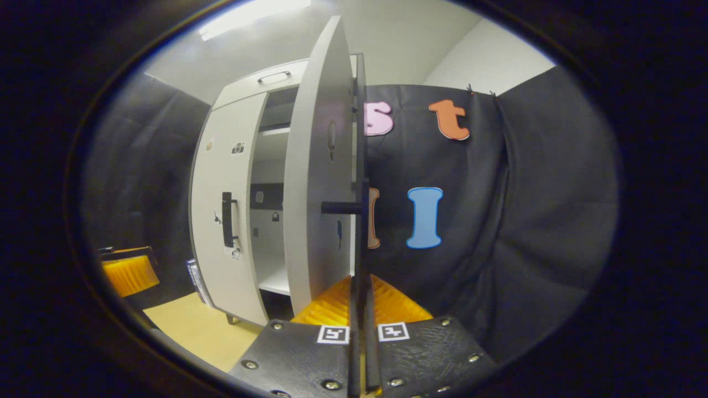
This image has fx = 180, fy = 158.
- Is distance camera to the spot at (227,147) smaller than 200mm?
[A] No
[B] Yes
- [A] No
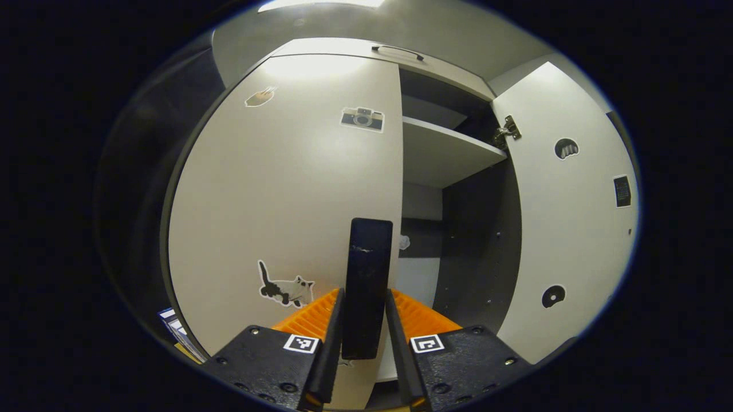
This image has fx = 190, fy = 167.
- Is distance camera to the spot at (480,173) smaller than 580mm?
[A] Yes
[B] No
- [A] Yes
